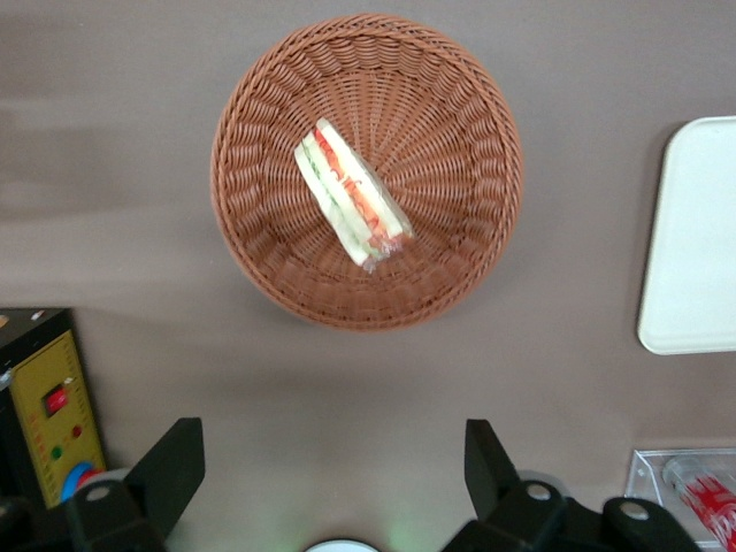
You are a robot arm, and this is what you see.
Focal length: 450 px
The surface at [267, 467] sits 59.2 cm from the camera.
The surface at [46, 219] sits 48.1 cm from the camera.
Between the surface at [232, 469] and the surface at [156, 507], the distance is 53.0 cm.
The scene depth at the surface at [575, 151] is 46.2 cm.
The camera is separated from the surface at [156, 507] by 11.6 cm.
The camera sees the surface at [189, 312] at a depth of 51.8 cm.
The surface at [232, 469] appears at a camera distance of 59.3 cm.
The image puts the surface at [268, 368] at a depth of 54.3 cm.
